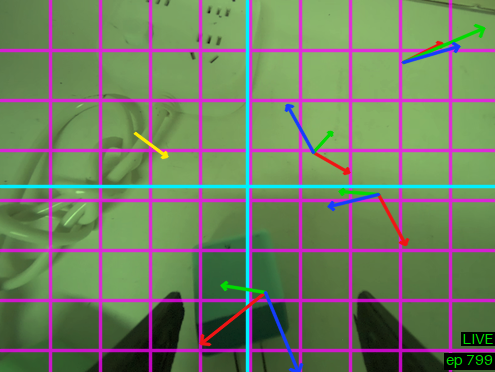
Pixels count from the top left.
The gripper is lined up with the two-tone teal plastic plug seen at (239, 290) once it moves 1.3 centimeters to the left and 0.4 centimeters up.
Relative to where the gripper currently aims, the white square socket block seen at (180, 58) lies 5.4 centimeters to the left and 9.4 centimeters up.
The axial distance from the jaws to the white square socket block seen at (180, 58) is 8.8 centimeters.
